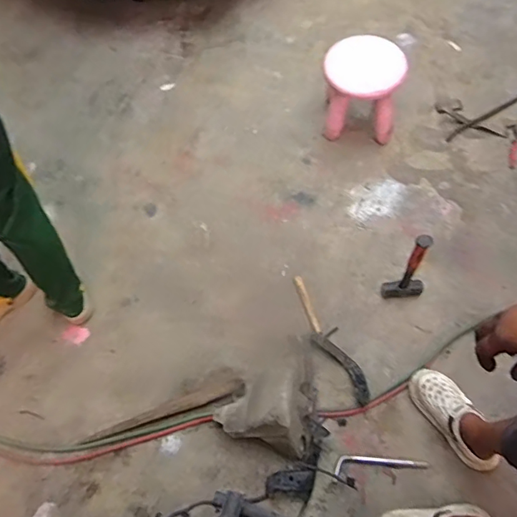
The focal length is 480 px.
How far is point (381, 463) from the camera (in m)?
1.374
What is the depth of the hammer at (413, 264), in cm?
146.8
